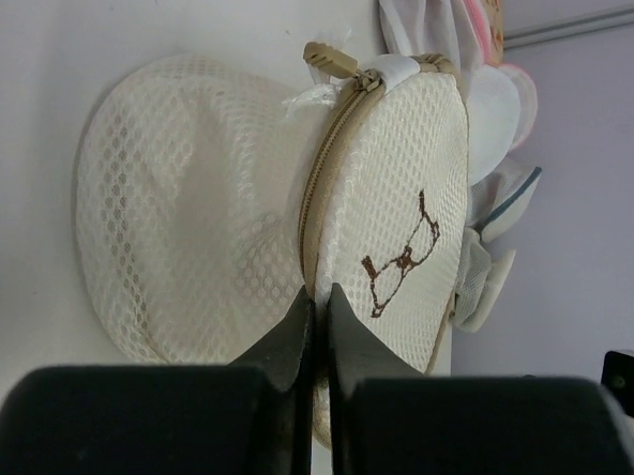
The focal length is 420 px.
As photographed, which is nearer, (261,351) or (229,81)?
(261,351)

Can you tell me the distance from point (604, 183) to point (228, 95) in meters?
0.744

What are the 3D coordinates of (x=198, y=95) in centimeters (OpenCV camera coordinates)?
(-5.5, -6.6, 19.5)

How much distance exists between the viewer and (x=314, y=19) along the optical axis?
0.324 metres

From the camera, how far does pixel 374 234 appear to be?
15.2 centimetres

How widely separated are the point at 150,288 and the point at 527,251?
0.744m

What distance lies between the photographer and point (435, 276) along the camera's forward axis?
0.681 ft

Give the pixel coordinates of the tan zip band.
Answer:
[319, 185]

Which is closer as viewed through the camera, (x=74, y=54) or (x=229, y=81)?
(x=74, y=54)

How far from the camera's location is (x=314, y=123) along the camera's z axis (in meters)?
0.134

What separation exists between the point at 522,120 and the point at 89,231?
2.385ft

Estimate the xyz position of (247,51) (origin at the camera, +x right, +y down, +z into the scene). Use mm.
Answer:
(-42, -112, 254)

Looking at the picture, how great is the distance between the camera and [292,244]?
0.135m

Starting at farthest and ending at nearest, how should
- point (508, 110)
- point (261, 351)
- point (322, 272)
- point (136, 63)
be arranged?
point (508, 110) > point (136, 63) > point (322, 272) > point (261, 351)

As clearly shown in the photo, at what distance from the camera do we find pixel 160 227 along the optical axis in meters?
0.178

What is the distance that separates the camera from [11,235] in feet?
0.472

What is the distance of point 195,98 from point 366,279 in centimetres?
11.5

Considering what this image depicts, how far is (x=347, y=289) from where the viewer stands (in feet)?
0.479
